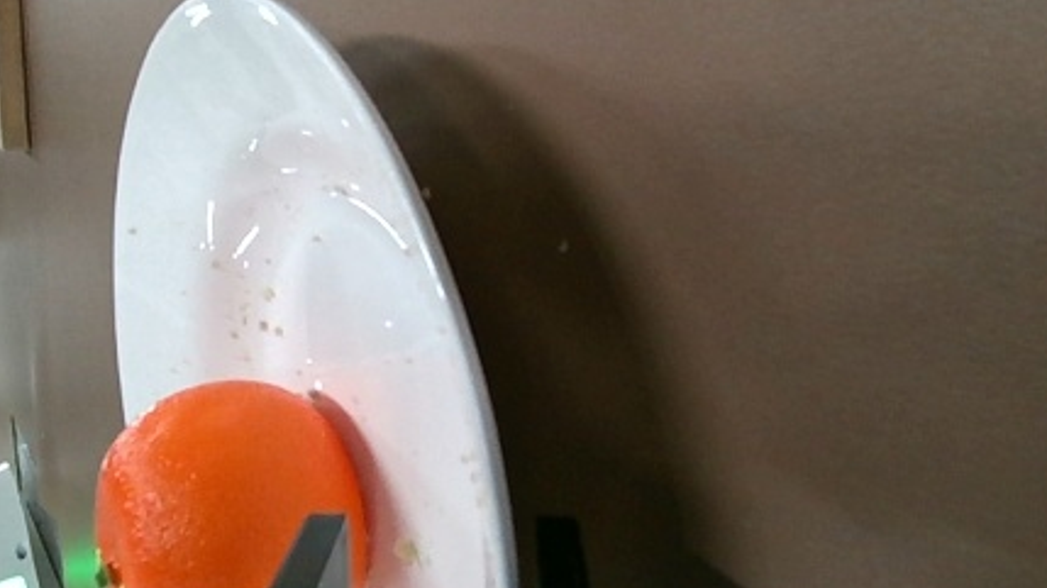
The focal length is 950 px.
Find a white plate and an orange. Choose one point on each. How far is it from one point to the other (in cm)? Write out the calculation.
White plate: pixel (279, 257), depth ≈ 26.5 cm
Orange: pixel (213, 481), depth ≈ 21.4 cm
Offset in the image plane ≈ 5.0 cm
Depth offset = 26.5 - 21.4 = 5.1 cm
Total distance = √(offset in the image plane² + depth offset²) = √(5.0² + 5.1²) = 7.1 cm
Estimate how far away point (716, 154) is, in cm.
14.3
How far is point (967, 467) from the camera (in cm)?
11.5
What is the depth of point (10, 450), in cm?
83.5
